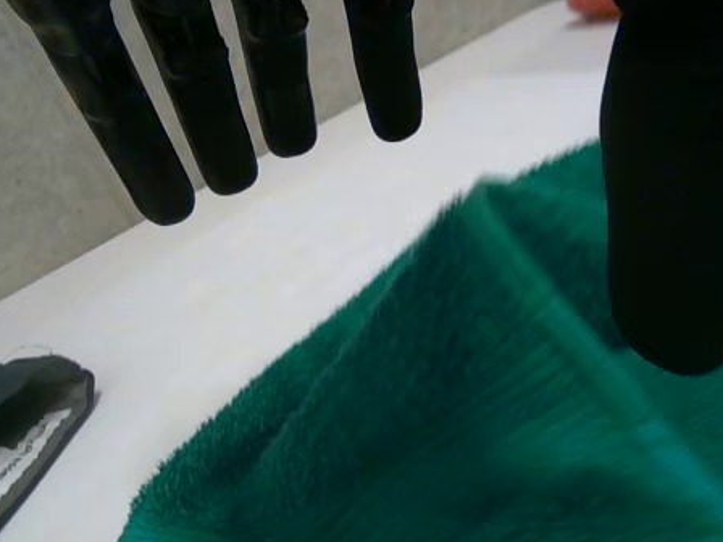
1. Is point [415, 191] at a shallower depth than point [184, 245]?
Yes
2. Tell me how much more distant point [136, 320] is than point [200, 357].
82 mm
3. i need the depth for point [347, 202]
450 mm
